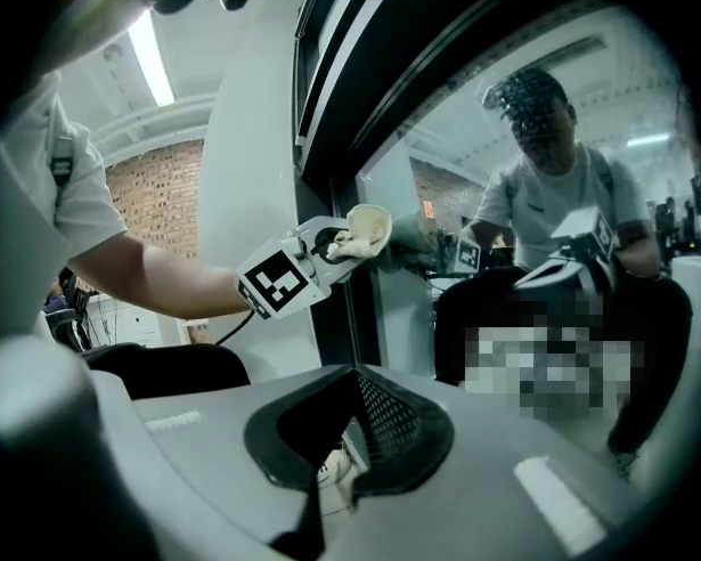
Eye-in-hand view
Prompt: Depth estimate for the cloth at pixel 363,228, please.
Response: Around 228 mm

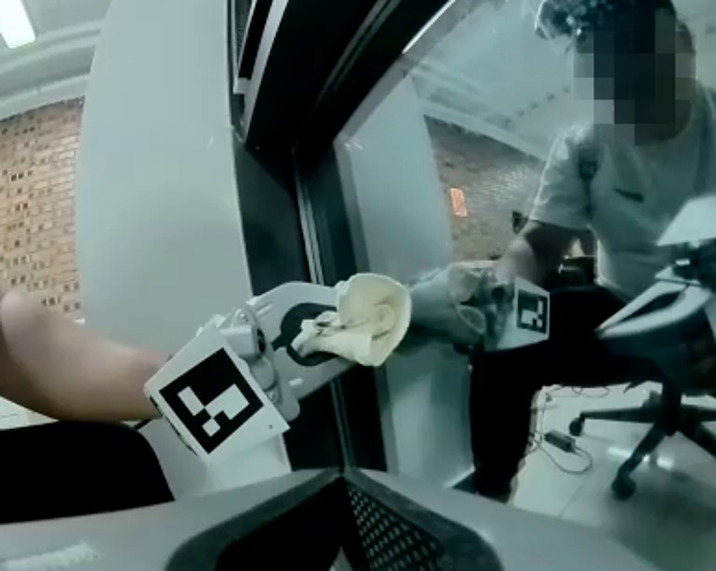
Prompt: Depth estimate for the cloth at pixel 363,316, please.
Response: Around 226 mm

